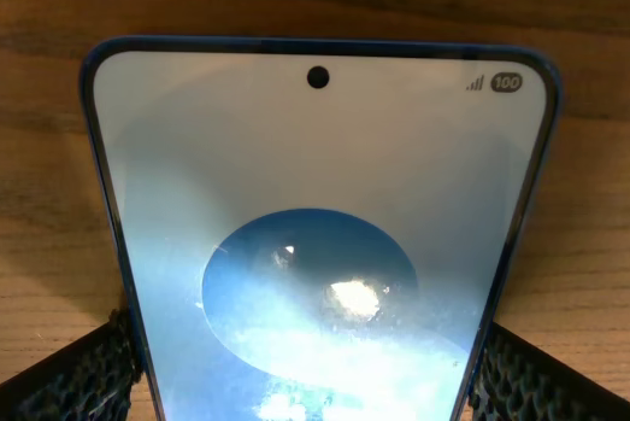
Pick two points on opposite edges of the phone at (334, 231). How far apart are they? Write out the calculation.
Physical size: about 7.8 cm
Edge pixels: (112, 227), (517, 235)
Size in pixels = sqrt((517 - 112)^2 + (235 - 227)^2) = 405 px
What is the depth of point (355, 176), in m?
0.069
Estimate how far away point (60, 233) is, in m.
0.081
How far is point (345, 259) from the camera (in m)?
0.076
